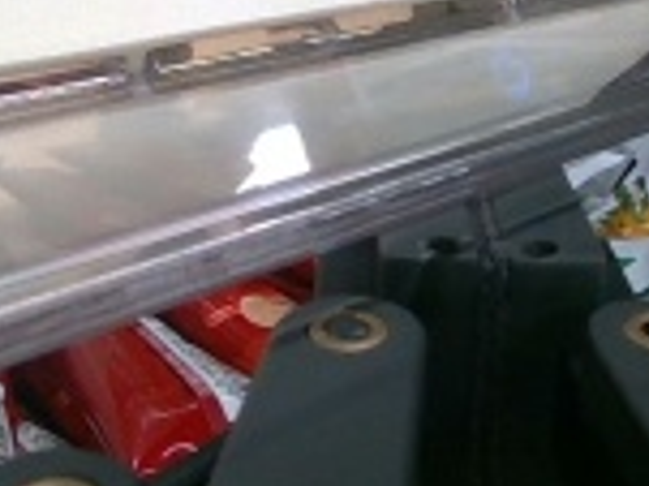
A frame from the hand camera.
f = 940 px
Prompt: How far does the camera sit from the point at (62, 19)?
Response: 5.8 inches.

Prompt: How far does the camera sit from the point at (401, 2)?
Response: 7.1 inches.

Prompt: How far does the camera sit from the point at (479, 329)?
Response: 3.4 inches.

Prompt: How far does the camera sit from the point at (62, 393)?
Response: 5.2 inches.

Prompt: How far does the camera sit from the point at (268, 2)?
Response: 6.5 inches.

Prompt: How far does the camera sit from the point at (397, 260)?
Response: 3.5 inches.

